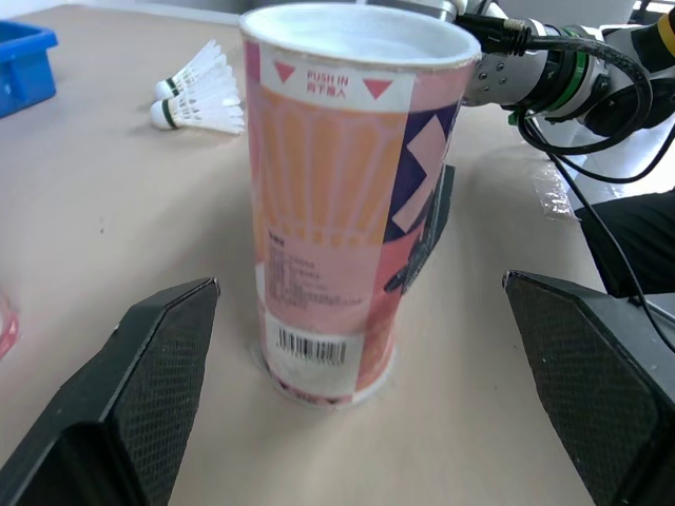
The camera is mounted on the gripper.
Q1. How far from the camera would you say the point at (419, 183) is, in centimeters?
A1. Roughly 12.3 cm.

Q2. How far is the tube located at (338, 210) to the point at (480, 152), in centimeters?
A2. I get 31.7 cm.

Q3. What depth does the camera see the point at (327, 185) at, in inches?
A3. The point at (327, 185) sits about 4.6 in away.

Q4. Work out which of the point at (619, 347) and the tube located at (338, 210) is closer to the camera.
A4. I'd say the point at (619, 347).

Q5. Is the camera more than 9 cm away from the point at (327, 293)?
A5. yes

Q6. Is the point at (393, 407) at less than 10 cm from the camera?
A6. no

